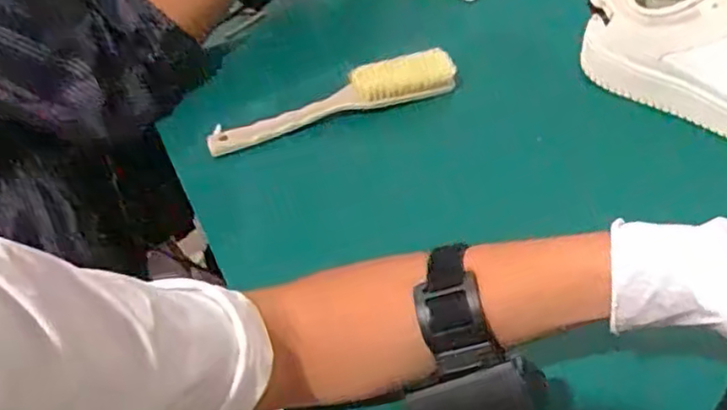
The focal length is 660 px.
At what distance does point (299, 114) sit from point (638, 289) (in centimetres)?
37.1

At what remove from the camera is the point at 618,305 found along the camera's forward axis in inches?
12.35

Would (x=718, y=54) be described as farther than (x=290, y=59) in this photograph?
No

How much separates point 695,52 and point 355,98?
0.286 m

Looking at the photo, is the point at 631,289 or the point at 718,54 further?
the point at 718,54

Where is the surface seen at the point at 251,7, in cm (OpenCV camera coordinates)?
(-11.4, -20.3, 70.9)

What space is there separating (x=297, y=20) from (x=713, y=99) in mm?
428

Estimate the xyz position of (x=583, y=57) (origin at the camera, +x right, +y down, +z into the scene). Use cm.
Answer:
(20.1, -13.4, 58.9)

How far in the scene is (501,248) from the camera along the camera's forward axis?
1.156ft

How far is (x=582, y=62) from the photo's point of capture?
0.595 meters

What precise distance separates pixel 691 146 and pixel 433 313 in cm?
33.7

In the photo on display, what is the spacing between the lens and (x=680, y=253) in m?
0.304

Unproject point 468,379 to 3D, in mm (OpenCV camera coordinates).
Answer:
(56, 93, 347)

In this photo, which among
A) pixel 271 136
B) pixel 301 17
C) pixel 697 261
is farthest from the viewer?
pixel 301 17

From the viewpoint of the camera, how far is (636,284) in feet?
0.999

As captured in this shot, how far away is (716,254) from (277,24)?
0.542 m

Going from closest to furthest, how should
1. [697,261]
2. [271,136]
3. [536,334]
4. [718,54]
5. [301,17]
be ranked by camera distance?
[697,261]
[536,334]
[718,54]
[271,136]
[301,17]

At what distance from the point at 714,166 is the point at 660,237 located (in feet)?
0.930

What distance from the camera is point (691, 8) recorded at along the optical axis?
1.608 feet

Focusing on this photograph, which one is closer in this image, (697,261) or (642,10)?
(697,261)

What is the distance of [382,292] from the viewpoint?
0.393m

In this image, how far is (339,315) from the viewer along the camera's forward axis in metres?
0.401

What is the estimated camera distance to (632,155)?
1.949 ft
